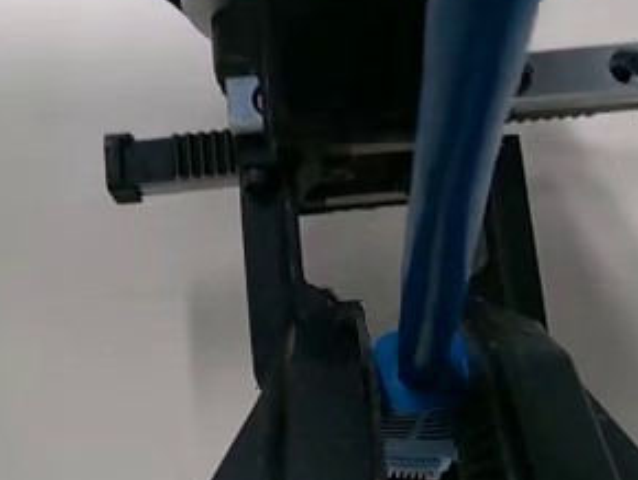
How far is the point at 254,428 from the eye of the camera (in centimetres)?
7.4

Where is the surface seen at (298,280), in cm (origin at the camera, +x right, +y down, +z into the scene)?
(-0.3, 0.6, 13.1)

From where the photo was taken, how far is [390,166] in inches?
5.90

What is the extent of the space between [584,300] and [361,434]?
142mm

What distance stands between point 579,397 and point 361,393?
0.018 metres

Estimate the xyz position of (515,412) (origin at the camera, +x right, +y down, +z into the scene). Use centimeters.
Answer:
(1.6, 1.4, 7.2)

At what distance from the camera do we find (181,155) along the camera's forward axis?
16.6 cm

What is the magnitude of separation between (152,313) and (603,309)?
0.105 meters

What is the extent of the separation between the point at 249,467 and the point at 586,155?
18.7cm

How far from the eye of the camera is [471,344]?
84mm

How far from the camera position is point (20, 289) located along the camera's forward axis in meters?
0.218

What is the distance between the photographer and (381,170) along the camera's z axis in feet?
0.495

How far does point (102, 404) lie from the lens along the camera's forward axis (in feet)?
0.624

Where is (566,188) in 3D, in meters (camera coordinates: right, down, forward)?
(0.065, -0.013, 0.227)

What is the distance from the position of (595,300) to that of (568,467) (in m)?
0.140

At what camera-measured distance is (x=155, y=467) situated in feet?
0.581

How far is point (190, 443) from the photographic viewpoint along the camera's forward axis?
18.1 cm
